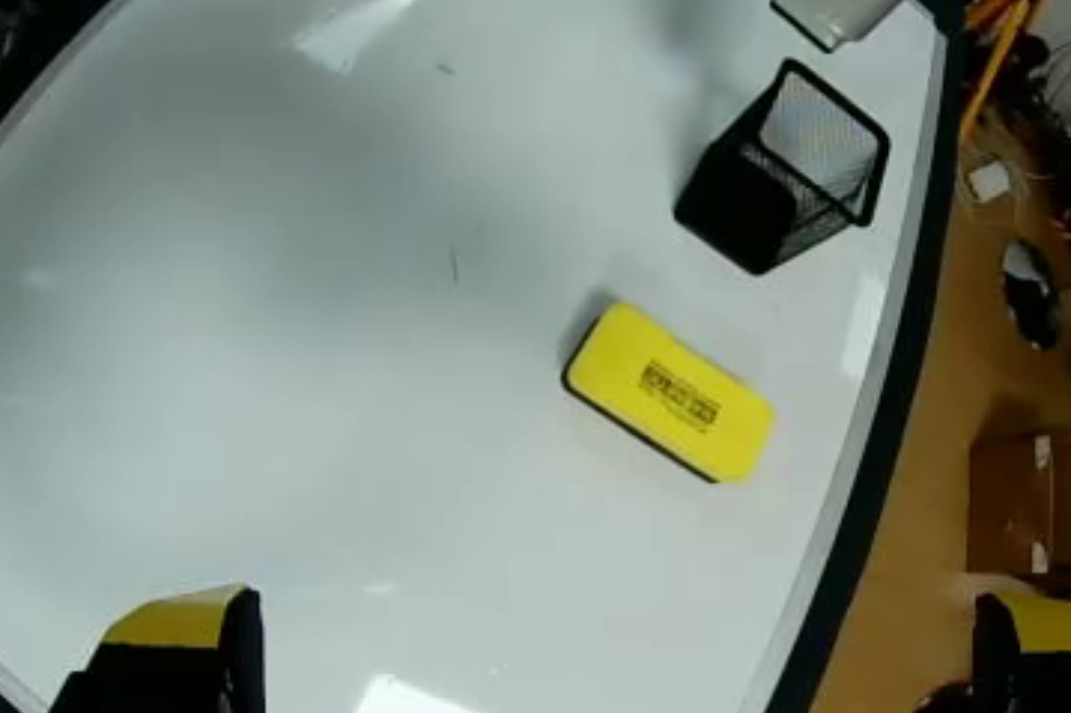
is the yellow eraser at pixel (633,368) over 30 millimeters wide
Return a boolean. true
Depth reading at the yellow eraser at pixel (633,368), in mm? 317 millimeters
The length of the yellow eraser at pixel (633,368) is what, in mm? 111 millimeters
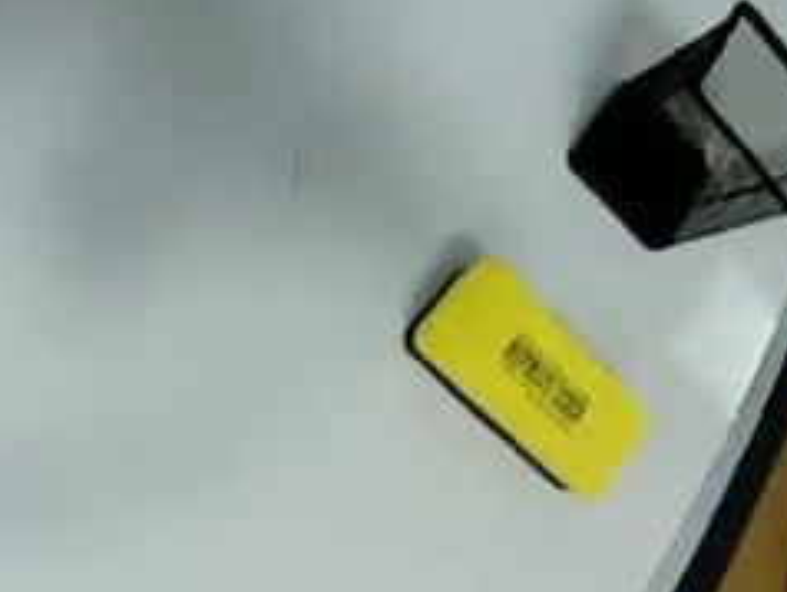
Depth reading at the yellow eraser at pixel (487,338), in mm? 283 millimeters
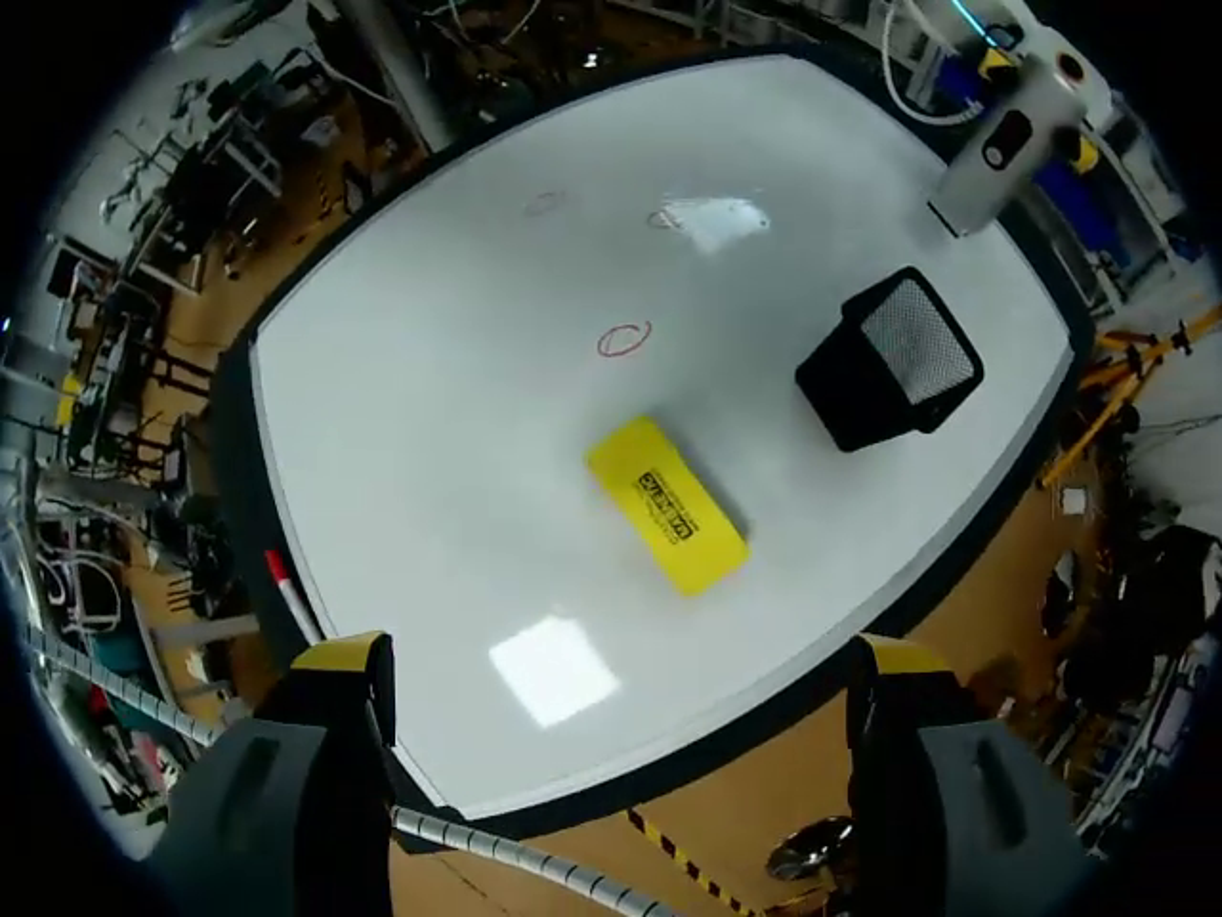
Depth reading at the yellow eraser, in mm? 232 millimeters
